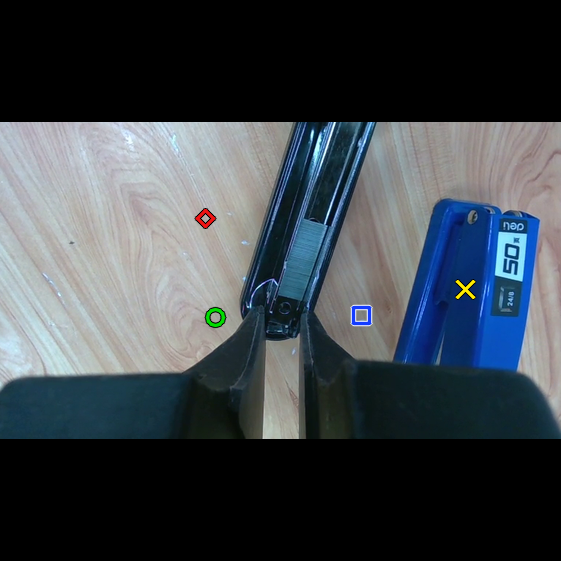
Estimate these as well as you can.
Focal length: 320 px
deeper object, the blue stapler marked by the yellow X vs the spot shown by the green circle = The spot shown by the green circle
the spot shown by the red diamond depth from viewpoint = 14 centimeters
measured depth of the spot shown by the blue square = 17 centimeters
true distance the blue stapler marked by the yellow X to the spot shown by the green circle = 12 centimeters
